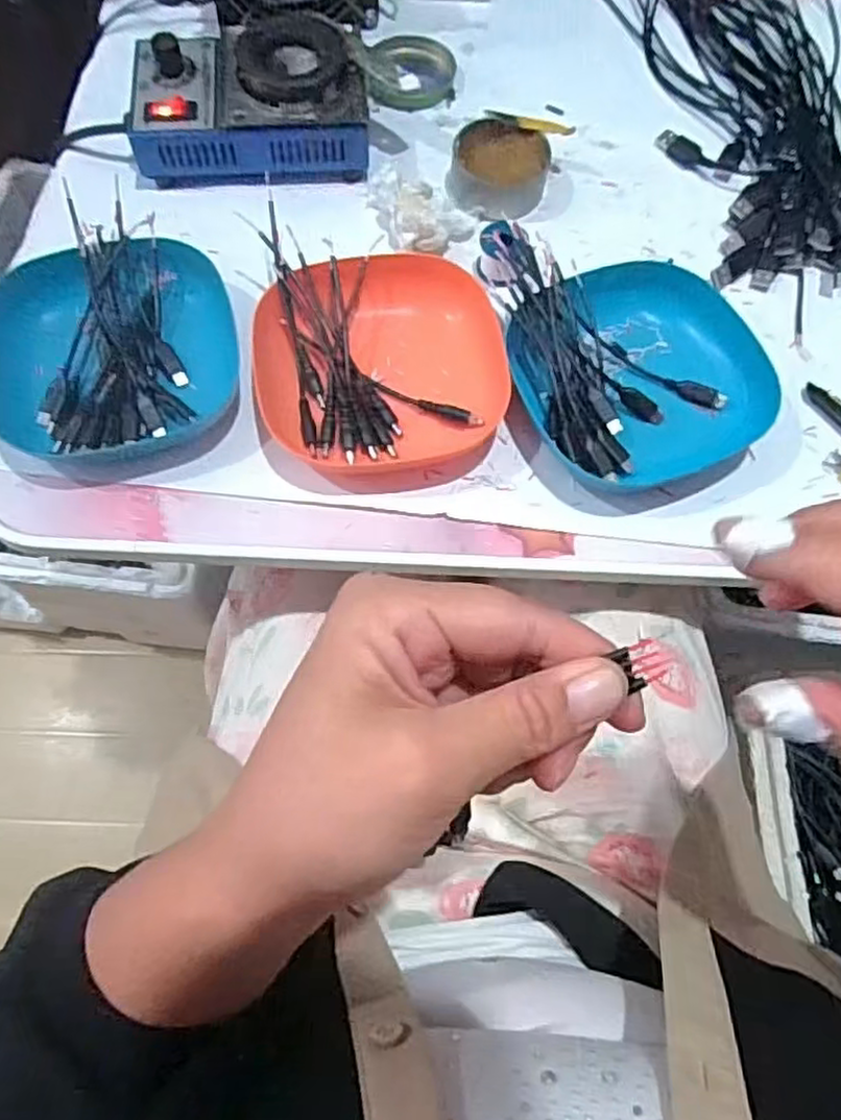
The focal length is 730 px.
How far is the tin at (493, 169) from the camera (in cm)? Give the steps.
Edge pixels: (449, 169), (550, 169)
True span ≈ 6.7 cm
Span in the image = 550 − 449 = 101 px
Depth = focal length × true span / span in the image = 730 × 6.7 / 101 = 48.4 cm
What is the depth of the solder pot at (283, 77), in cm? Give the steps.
Edge pixels: (130, 98), (367, 98)
True span ≈ 15.6 cm
Span in the image = 367 − 130 = 237 px
Depth = focal length × true span / span in the image = 730 × 15.6 / 237 = 48.1 cm
